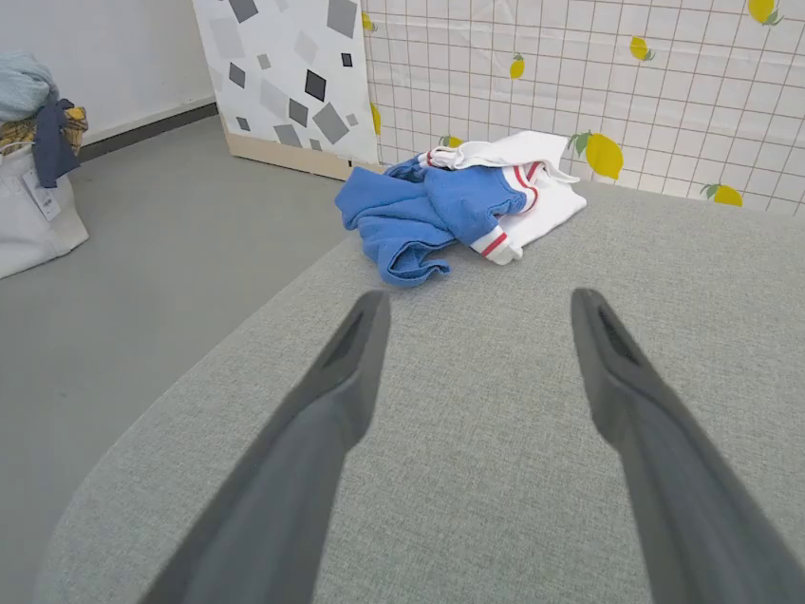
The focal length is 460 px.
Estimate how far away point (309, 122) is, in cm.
126.6
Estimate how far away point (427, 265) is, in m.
0.343
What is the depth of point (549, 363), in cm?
27.9
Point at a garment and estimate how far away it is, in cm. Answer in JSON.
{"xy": [57, 161], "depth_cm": 98.3}
